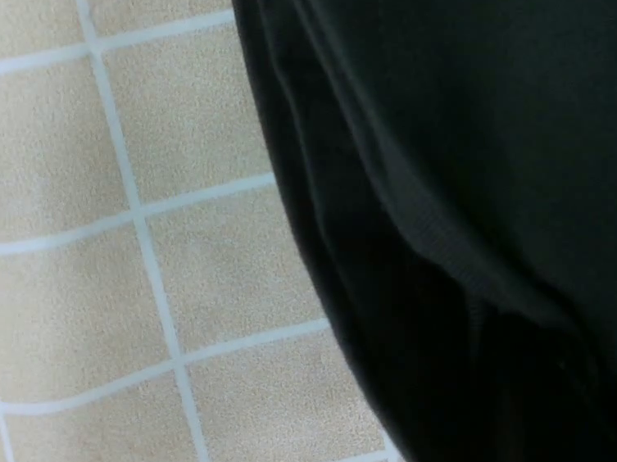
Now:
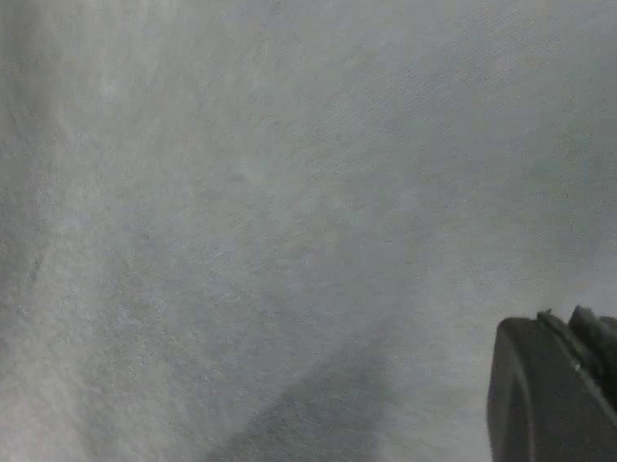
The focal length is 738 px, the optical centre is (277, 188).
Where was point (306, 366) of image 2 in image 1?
out of view
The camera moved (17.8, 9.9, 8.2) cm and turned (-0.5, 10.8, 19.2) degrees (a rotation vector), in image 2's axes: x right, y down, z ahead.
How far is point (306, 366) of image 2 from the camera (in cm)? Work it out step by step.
In image 1: out of view, so can't triangulate
Depth ~ 18.3 cm
